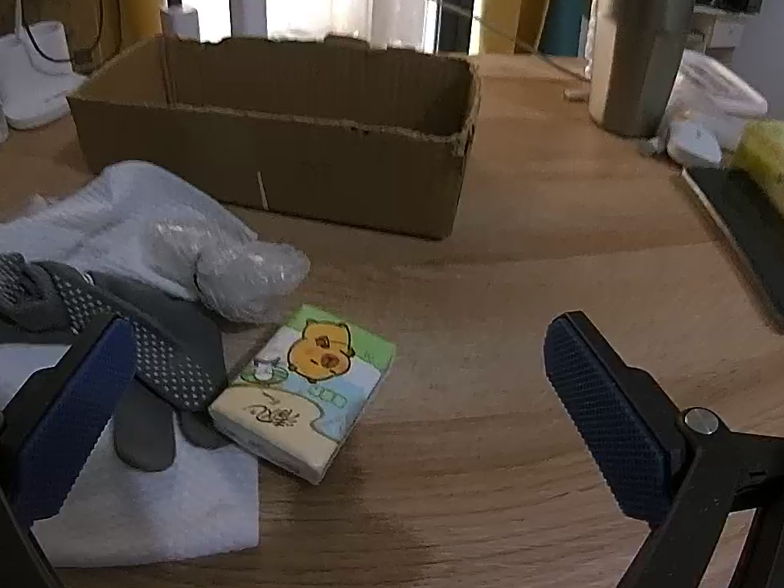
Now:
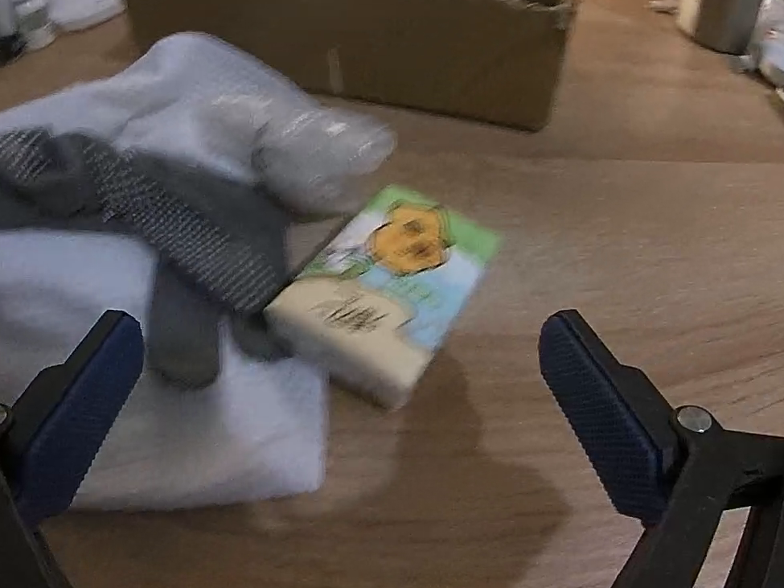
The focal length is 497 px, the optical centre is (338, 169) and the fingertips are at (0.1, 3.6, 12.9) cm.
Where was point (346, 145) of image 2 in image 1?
[268, 272]
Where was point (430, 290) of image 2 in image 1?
[336, 393]
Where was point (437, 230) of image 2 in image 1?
[342, 343]
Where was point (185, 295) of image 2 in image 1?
[143, 395]
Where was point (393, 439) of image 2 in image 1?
[313, 507]
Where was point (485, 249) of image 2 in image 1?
[382, 358]
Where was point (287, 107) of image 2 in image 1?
[219, 239]
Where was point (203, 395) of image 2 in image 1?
[161, 476]
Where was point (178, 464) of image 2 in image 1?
[145, 530]
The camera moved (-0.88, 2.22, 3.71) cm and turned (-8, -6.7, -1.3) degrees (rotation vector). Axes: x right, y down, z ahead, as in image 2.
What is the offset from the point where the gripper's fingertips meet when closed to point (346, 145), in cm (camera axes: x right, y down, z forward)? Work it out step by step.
Match in image 1: (268, 272)
Lens distortion: small
Without the rotation = (268, 272) rotated by (8, 6.7, 1.3) degrees = (326, 200)
Parallax in y = 200 − 145 = 55 px
Pixels from centre = 200 − 169 = 31 px
Depth = (focal length × move down − pixels from centre × move ahead) ÷ parallax = (497 × 2.22 − 31 × 3.71) ÷ 55 = (1103.34 − 115.01) ÷ 55 = 988.33 ÷ 55 = 18.0 cm
Right of the camera = (x − centre x) × depth ÷ focal length = (346 − 338) × 18.0 ÷ 497 = 0.3 cm
Down from the camera = (y − centre y) × depth ÷ focal length = (145 − 169) × 18.0 ÷ 497 = -0.9 cm
From the fingertips = (right, down, depth) − fingertips = (0.3, -0.9, 18.0) − (0.1, 3.6, 12.9) = (0.2, -4.5, 5.1) cm
Would the fingertips close on that exact spot? no
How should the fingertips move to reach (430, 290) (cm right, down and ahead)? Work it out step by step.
Match in image 1: (336, 393)
Lens distortion: too large to triangulate
Depth ≈ 13.8 cm
Right of the camera = (x − centre x) × depth ÷ focal length = (430 − 338) × 13.8 ÷ 497 = 2.6 cm
Down from the camera = (y − centre y) × depth ÷ focal length = (290 − 169) × 13.8 ÷ 497 = 3.4 cm
From the fingertips = (right, down, depth) − fingertips = (2.6, 3.4, 13.8) − (0.1, 3.6, 12.9) = (2.5, -0.2, 0.9) cm
Would the fingertips close on that exact spot? maybe
